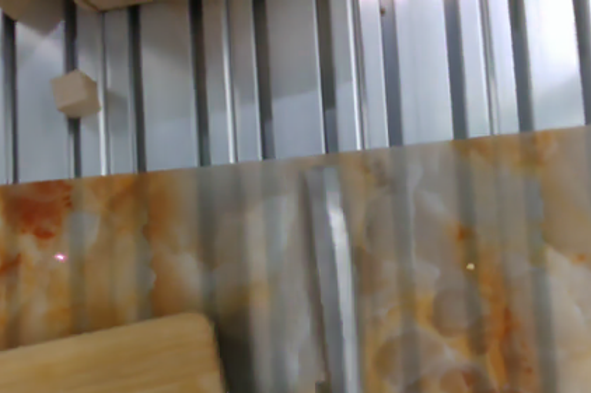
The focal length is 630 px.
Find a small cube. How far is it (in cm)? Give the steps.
Position in the image: (76, 97)
Edge pixels: (71, 72), (80, 116)
Apparent size = √((80 − 71)² + (116 − 72)²) = 45 px
Actual size ≈ 2.6 cm
Distance = focal length × actual size / apparent size = 630 × 2.6 / 45 = 36.4 cm
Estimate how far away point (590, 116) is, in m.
0.389
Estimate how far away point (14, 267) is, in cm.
39.2
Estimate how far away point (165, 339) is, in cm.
36.9
